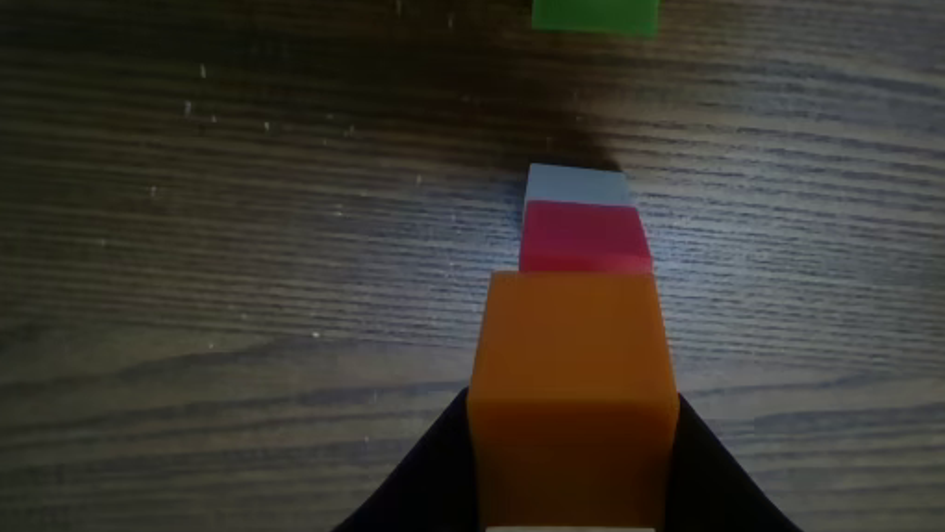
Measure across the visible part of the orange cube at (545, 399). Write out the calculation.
Real size ≈ 2.6 cm
Opposite edges: (467, 399), (677, 399)
Size in pixels = 677 - 467 = 210 px
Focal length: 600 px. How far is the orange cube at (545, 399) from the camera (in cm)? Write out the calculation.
Distance from the camera = focal length × real size / size in pixels = 600 × 2.6 / 210 = 7.4 cm
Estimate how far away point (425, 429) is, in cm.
8.1
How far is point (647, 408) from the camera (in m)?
0.075
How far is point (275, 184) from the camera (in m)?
0.163
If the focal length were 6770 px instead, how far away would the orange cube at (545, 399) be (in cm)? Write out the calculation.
Distance from the camera = focal length × real size / size in pixels = 6770 × 2.6 / 210 = 83.8 cm
